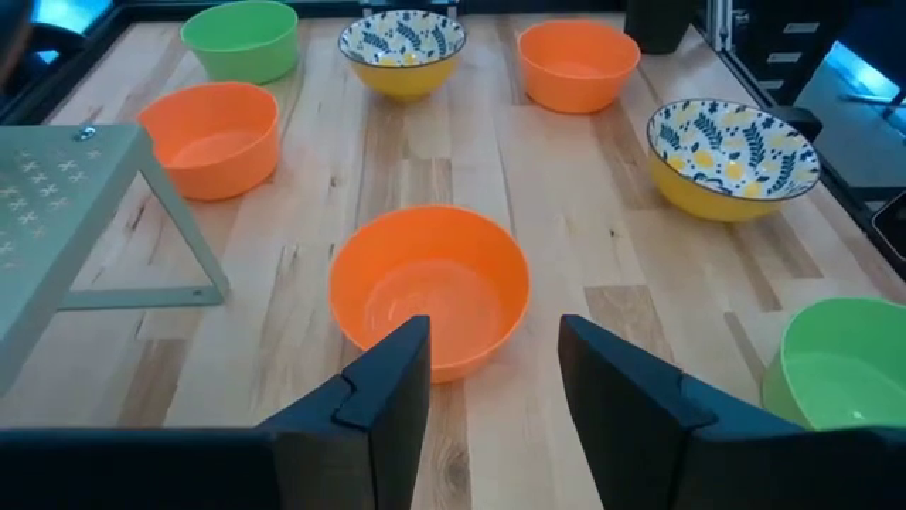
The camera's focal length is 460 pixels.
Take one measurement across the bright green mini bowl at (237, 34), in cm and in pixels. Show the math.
True size ≈ 11.5 cm
Opposite edges: (183, 41), (296, 41)
Size in the image = 296 - 183 = 113 px
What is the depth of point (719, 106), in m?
0.372
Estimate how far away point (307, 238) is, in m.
0.350
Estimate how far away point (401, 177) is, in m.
0.394
